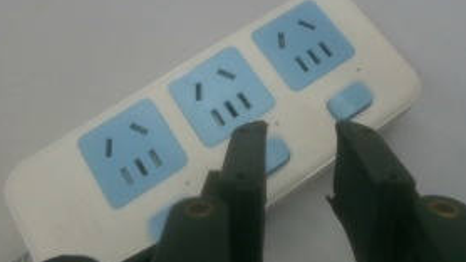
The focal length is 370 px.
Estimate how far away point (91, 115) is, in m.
0.18
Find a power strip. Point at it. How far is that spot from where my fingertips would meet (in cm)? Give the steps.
Where the fingertips would meet: at (297, 153), depth: about 11.2 cm
Power strip: at (307, 71), depth: about 15.4 cm
Forward = object depth - fingertip depth = 15.4 - 11.2 = 4.2 cm
Right of the fingertips: about 0.8 cm
Down from the fingertips: about -3.2 cm
Distance = sqrt(forward^2 + right^2 + down^2) = sqrt(4.2^2 + 0.8^2 + (-3.2)^2) = 5.3 cm
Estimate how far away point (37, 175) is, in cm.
14.2
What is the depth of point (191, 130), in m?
0.15
